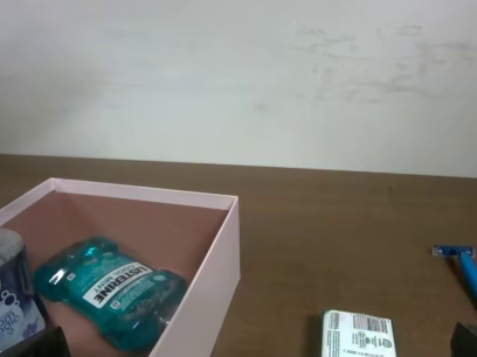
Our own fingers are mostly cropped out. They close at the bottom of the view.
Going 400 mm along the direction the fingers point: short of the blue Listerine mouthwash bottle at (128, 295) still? No
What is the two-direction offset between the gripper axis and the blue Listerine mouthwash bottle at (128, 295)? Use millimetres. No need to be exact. 100 mm left; 119 mm down
